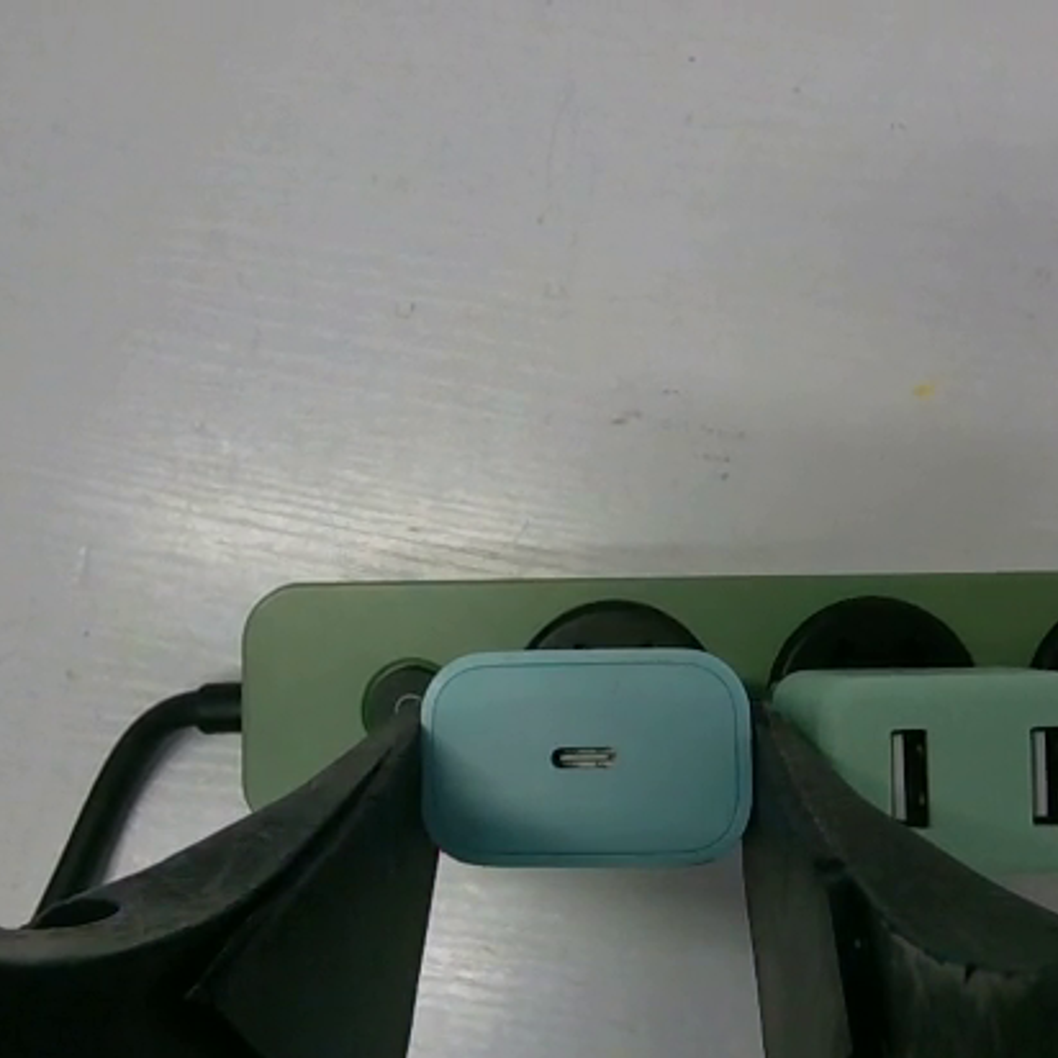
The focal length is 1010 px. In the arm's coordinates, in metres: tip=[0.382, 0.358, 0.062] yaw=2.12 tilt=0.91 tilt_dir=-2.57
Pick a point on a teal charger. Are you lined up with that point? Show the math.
Teal charger: pixel (563, 756)
Going straight down, the gripper lands at: (591, 735)
Gap right in the picture ≈ -0.001 m
Gap up in the picture ≈ 0.000 m
Picture right, in the arm's axes = (cos(yaw), sin(yaw)) = (cos(2.12), sin(2.12)) = (-0.522, 0.853)
Picture up, in the arm's axes = (-sin(yaw), cos(yaw)) = (-0.853, -0.522)
Move = gap right × picture right + gap up × picture up = -0.001 × (-0.522, 0.853) + 0.000 × (-0.853, -0.522) = (0.001, -0.001) m
Goal = tip + move = (0.382, 0.358) + (0.001, -0.001) = (0.383, 0.357) m
Length of the move = √(0.001² + (-0.001)²) = 0.001 m
Lined up (within 0.02 m)? 0.001 < 0.02, so yes
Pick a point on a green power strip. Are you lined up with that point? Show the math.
Green power strip: pixel (324, 640)
Going straight down, the gripper lands at: (591, 735)
Gap right in the picture ≈ -0.048 m
Gap up in the picture ≈ 0.014 m
Picture right, in the arm's axes = (cos(yaw), sin(yaw)) = (cos(2.12), sin(2.12)) = (-0.522, 0.853)
Picture up, in the arm's axes = (-sin(yaw), cos(yaw)) = (-0.853, -0.522)
Move = gap right × picture right + gap up × picture up = -0.048 × (-0.522, 0.853) + 0.014 × (-0.853, -0.522) = (0.013, -0.048) m
Goal = tip + move = (0.382, 0.358) + (0.013, -0.048) = (0.395, 0.310) m
Length of the move = √(0.013² + (-0.048)²) = 0.050 m
Lined up (within 0.02 m)? 0.050 ≥ 0.02, so no
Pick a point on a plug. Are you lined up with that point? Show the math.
Plug: pixel (1002, 763)
Going straight down, the gripper lands at: (591, 735)
Gap right in the picture ≈ 0.054 m
Gap up in the picture ≈ -0.002 m
Picture right, in the arm's axes = (cos(yaw), sin(yaw)) = (cos(2.12), sin(2.12)) = (-0.522, 0.853)
Picture up, in the arm's axes = (-sin(yaw), cos(yaw)) = (-0.853, -0.522)
Move = gap right × picture right + gap up × picture up = 0.054 × (-0.522, 0.853) + (-0.002) × (-0.853, -0.522) = (-0.026, 0.047) m
Goal = tip + move = (0.382, 0.358) + (-0.026, 0.047) = (0.356, 0.405) m
Length of the move = √((-0.026)² + 0.047²) = 0.054 m
Lined up (within 0.02 m)? 0.054 ≥ 0.02, so no
